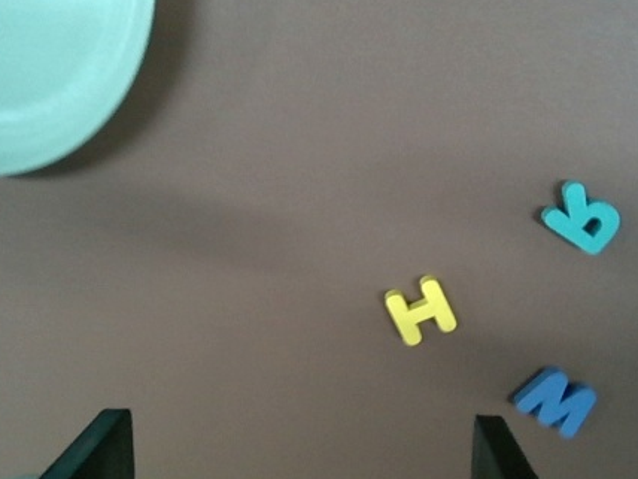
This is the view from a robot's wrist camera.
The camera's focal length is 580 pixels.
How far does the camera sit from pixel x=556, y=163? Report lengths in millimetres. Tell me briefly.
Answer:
About 282 millimeters from the camera.
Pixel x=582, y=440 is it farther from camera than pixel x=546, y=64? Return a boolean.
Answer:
true
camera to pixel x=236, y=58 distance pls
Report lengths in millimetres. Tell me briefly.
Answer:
Maybe 281 millimeters.
